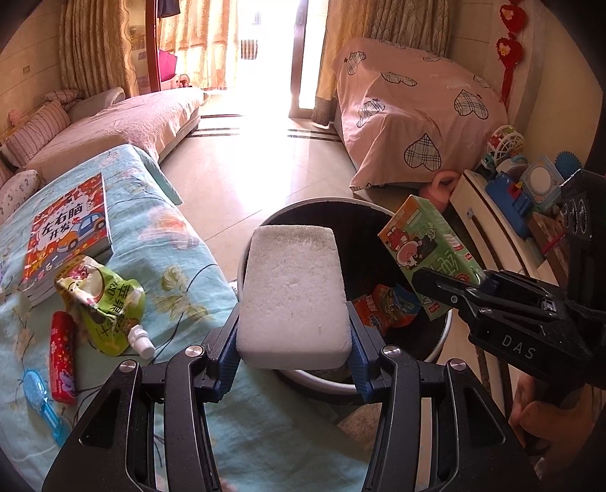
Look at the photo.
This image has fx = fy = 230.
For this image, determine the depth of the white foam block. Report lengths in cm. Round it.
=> About 11 centimeters.
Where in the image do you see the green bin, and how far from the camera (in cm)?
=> I can't spot any green bin.
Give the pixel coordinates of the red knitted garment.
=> I can't spot any red knitted garment.
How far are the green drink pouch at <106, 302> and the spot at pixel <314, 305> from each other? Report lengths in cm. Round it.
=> About 19 centimeters.
